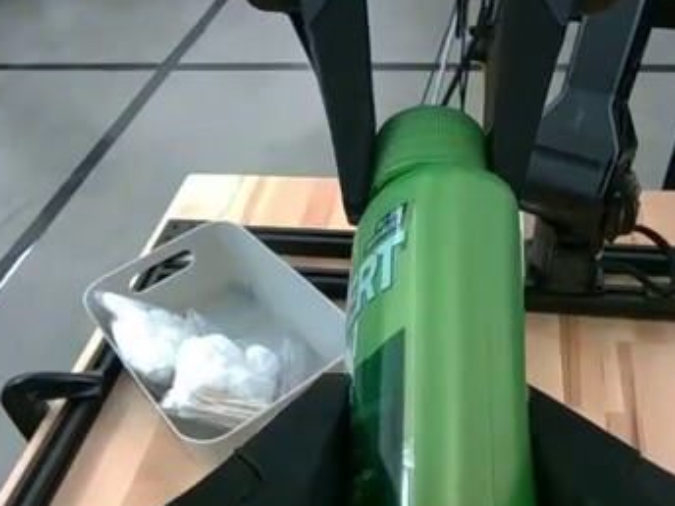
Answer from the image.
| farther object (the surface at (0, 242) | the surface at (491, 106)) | the surface at (0, 242) |
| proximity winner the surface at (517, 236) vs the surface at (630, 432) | the surface at (517, 236) |
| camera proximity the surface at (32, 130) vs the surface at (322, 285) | the surface at (322, 285) |
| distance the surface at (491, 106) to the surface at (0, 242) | 226.2 centimetres |
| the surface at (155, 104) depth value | 266.1 centimetres |
